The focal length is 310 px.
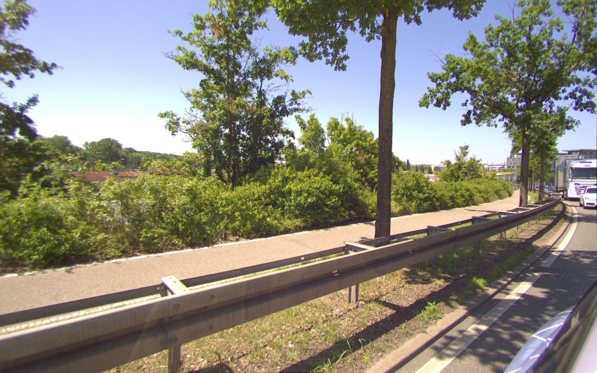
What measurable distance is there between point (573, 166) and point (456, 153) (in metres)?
11.1

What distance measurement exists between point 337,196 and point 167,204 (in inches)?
187

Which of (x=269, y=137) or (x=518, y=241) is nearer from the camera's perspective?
(x=518, y=241)

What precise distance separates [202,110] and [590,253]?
1045 cm

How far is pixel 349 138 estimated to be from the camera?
44.0 feet

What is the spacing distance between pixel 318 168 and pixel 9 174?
30.5 feet

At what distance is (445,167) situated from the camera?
32257 mm

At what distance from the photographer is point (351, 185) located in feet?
31.3

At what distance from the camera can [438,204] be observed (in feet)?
45.8

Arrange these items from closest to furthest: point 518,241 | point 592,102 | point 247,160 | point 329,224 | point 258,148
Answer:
point 518,241 → point 329,224 → point 247,160 → point 258,148 → point 592,102

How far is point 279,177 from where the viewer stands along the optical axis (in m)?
8.55

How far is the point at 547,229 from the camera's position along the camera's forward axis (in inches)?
339

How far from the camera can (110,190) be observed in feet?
17.7

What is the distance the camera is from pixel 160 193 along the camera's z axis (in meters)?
5.79

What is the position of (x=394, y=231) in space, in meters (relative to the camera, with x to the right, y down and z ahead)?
(2.62, 1.22, 8.07)

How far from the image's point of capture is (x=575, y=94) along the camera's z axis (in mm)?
13483

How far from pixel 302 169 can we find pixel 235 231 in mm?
3337

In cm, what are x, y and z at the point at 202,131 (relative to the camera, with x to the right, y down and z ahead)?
(-254, -138, 855)

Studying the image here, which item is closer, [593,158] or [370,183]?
[370,183]

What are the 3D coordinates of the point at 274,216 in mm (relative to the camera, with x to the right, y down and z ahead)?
(-505, 803, 7622)

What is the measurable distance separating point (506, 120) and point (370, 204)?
24.9 feet

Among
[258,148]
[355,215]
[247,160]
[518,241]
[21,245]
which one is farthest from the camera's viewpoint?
[258,148]

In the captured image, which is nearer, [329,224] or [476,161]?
[329,224]
